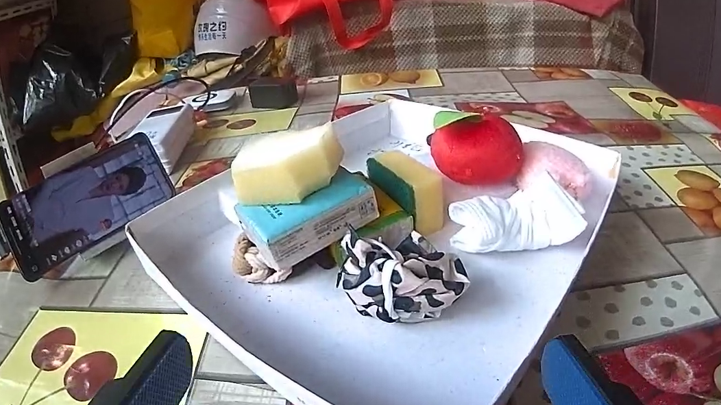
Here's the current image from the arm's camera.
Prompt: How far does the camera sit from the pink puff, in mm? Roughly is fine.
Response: In camera coordinates, the pink puff has a depth of 280 millimetres.

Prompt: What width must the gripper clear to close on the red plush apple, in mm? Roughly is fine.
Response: The physical width of the red plush apple comes out to 68 millimetres.

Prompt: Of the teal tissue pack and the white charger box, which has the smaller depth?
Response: Depth-wise, of the teal tissue pack and the white charger box, the nearer is the teal tissue pack.

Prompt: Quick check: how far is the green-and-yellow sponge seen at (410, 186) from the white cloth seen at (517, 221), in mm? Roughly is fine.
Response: The green-and-yellow sponge seen at (410, 186) and the white cloth sit about 71 millimetres from each other.

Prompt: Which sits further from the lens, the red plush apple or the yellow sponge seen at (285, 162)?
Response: Comparing the yellow sponge seen at (285, 162) with the red plush apple, the object at greater depth is the red plush apple.

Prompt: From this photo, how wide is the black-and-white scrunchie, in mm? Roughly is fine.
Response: Measured across, the black-and-white scrunchie comes to 68 millimetres.

